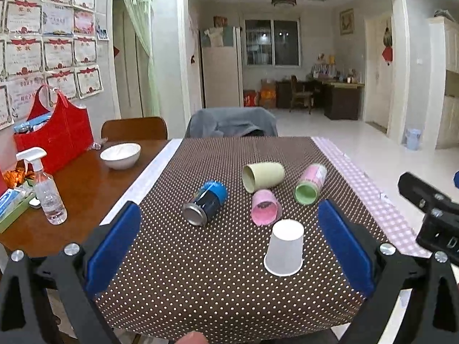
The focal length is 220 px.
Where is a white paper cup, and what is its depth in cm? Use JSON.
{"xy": [283, 259], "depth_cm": 32.5}
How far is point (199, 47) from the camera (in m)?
3.826
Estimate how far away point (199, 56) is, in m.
3.905
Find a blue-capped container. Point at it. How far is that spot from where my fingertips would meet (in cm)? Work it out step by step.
Where the fingertips would meet: at (228, 197), depth ≈ 13.1 cm
Blue-capped container: at (201, 210), depth ≈ 45.5 cm
Ahead = object depth − fingertip depth = 45.5 − 13.1 = 32.4 cm
Right of the fingertips ≈ -5.8 cm
Down from the fingertips ≈ 11.5 cm
Distance = √(ahead² + right² + down²) = √(32.4² + (-5.8)² + 11.5²) = 34.9 cm
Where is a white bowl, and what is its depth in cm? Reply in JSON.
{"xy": [129, 156], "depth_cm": 75.2}
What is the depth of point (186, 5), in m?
2.380
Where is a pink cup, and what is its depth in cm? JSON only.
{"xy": [267, 210], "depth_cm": 47.5}
